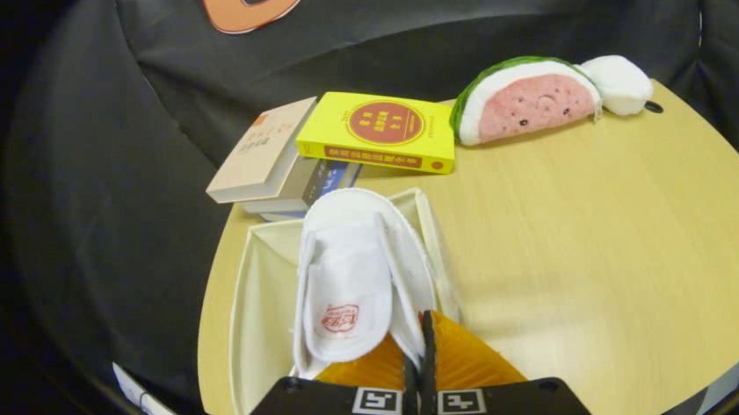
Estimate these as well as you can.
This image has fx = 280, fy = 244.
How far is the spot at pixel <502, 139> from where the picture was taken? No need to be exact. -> 48 centimeters
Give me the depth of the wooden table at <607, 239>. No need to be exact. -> 27 centimeters
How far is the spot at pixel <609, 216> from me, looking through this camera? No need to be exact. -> 29 centimeters
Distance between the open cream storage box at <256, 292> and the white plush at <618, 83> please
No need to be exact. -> 70 centimeters
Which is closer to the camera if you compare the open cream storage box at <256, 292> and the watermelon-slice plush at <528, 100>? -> the open cream storage box
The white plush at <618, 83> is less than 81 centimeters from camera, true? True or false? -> true
